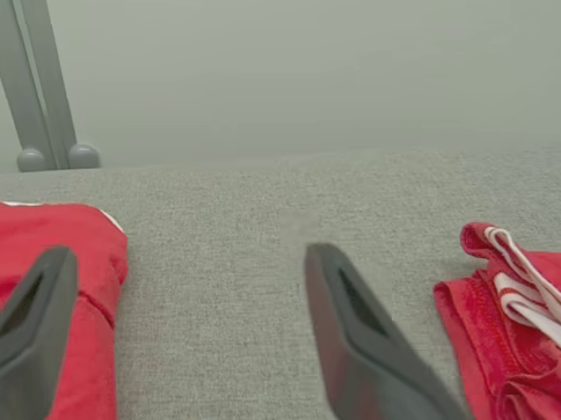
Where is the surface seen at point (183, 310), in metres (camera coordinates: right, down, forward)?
(-0.051, 0.052, 0.294)

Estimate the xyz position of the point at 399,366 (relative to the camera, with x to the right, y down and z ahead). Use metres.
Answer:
(0.016, 0.022, 0.085)

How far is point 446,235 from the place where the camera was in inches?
14.12

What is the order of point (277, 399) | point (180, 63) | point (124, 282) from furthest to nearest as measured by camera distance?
1. point (180, 63)
2. point (124, 282)
3. point (277, 399)

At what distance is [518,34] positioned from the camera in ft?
2.345

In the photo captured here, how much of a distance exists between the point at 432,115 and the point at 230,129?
0.819 feet

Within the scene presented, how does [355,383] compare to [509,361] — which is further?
[509,361]

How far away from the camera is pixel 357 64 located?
27.93 inches

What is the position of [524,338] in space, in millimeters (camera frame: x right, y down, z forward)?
(104, 56, 274)

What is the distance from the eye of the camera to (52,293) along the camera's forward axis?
88 mm

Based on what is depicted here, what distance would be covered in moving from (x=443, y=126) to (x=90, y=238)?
1.908ft

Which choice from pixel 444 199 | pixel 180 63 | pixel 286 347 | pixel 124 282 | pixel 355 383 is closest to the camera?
pixel 355 383

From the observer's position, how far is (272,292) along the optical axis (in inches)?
12.16

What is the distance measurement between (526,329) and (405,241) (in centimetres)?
9.1

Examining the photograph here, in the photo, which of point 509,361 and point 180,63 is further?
point 180,63

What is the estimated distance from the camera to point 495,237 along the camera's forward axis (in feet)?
0.947

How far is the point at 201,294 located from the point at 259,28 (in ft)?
1.462

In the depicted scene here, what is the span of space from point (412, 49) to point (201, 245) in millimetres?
465

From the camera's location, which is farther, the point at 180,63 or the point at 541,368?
the point at 180,63

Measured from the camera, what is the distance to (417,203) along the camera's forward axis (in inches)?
15.39

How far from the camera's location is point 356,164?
0.437m

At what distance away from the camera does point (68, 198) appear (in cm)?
38.9
